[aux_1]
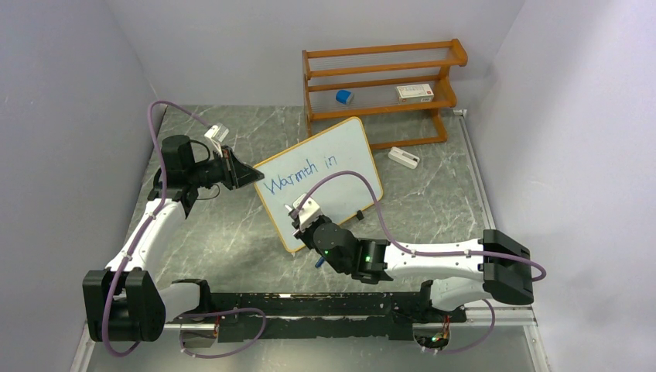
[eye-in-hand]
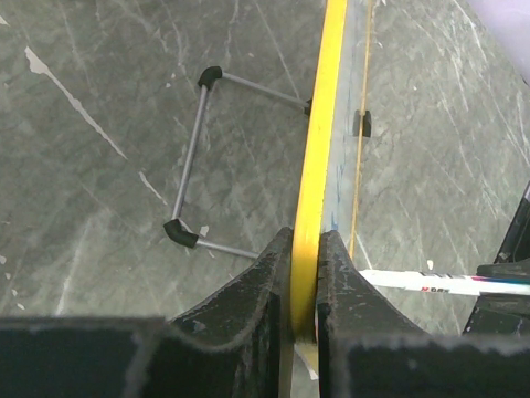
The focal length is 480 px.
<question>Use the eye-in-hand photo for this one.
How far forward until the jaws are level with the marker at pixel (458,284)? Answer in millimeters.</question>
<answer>Depth-wise, along the approach, the marker at pixel (458,284) lies in front of the fingers by 35 millimetres.</answer>
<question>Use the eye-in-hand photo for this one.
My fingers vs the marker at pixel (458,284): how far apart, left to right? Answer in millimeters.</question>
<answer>The TCP must translate sideways to align with the marker at pixel (458,284), by 74 millimetres to the right.</answer>
